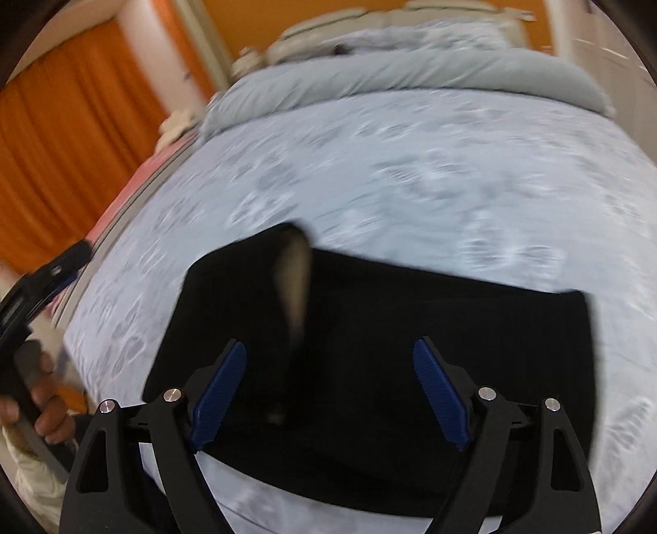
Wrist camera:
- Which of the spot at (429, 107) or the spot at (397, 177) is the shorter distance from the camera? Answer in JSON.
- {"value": "spot at (397, 177)"}
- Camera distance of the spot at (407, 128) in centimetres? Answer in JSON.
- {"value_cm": 43.3}
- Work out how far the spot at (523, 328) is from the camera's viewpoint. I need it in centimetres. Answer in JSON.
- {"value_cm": 16.1}
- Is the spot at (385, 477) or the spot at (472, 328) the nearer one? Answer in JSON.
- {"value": "spot at (385, 477)"}
